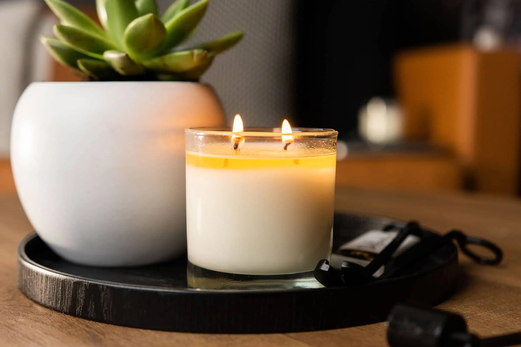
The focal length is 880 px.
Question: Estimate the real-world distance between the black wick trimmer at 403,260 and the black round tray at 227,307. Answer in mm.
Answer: Around 154 mm.

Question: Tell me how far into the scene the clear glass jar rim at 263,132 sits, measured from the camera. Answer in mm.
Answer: Around 535 mm.

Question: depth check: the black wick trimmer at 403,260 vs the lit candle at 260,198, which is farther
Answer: The black wick trimmer.

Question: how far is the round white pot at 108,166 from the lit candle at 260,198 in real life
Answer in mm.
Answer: Around 110 mm.

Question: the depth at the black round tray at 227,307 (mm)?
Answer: Around 489 mm.

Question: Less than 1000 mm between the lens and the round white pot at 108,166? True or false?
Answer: True.

